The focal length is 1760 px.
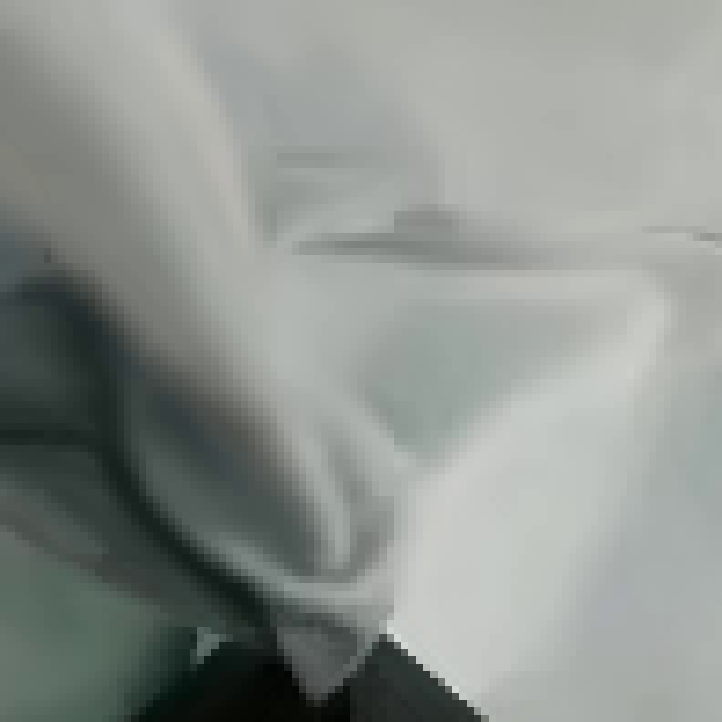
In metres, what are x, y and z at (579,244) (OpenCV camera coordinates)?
(0.026, -0.014, 0.212)

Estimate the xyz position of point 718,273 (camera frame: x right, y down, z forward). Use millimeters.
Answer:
(48, -12, 235)

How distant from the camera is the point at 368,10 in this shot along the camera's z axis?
0.17 meters

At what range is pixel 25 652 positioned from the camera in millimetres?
189

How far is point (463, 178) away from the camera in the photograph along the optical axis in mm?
193

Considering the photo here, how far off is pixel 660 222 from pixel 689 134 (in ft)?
0.04

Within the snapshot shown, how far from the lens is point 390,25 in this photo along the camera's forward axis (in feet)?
0.58

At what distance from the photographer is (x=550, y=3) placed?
0.625 ft

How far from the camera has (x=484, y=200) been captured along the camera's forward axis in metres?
0.20

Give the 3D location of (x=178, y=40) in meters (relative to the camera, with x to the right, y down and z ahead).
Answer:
(-0.016, -0.029, 0.158)

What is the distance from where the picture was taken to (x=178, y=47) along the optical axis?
6.23 inches

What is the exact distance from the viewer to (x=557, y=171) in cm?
20.4

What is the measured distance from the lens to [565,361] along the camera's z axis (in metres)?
0.22

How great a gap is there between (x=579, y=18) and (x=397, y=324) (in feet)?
0.13
